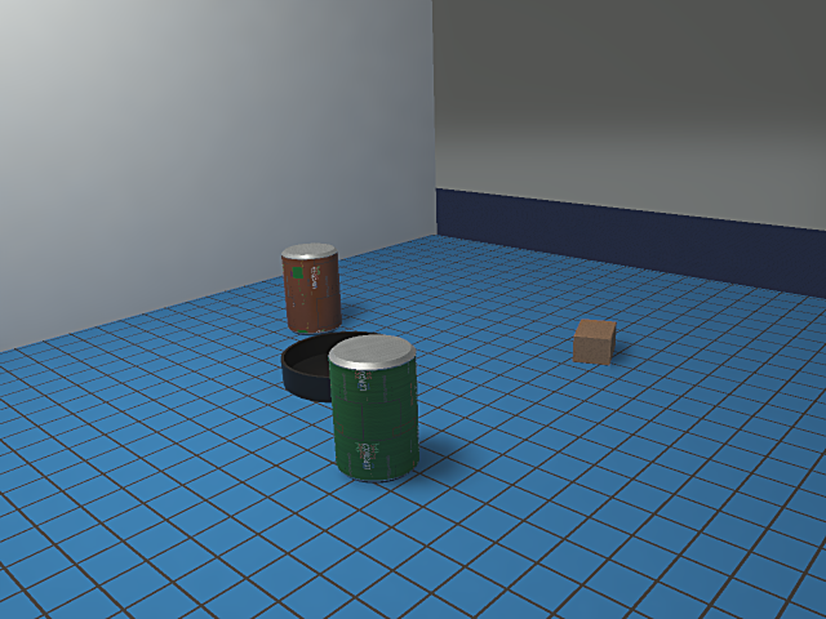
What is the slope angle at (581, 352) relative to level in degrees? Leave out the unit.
90
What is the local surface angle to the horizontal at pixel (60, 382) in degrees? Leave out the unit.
0
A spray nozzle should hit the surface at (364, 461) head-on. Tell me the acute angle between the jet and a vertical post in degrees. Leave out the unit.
90
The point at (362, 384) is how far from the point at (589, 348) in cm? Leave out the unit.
35.6
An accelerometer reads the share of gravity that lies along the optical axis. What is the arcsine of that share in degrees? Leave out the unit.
18
